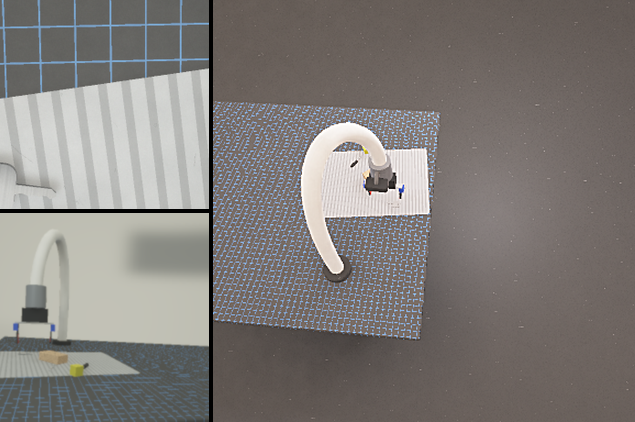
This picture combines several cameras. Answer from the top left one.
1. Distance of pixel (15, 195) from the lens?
About 18.5 cm.
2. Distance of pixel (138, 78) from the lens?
About 19.1 cm.
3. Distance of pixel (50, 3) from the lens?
About 18.2 cm.
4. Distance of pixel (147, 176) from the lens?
About 19.5 cm.
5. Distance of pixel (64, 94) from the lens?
About 18.6 cm.
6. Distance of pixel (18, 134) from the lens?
About 18.3 cm.
